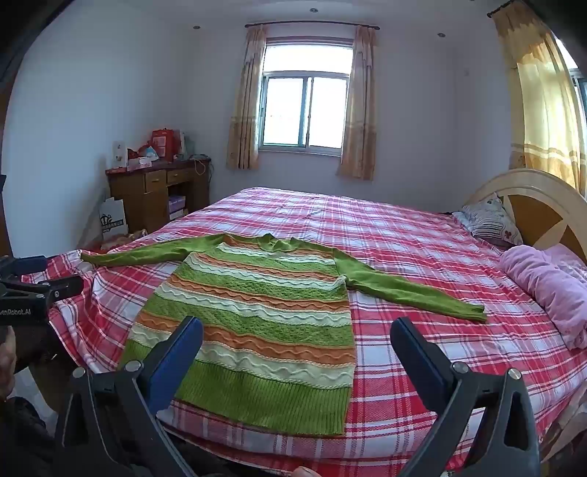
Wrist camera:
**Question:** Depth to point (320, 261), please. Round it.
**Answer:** Roughly 60 cm.

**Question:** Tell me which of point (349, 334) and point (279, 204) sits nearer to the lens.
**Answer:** Point (349, 334).

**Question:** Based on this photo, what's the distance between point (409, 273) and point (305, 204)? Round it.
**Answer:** Roughly 75 cm.

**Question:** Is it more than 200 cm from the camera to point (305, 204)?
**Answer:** No.

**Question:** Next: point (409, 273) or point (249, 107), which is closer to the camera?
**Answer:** Point (409, 273).

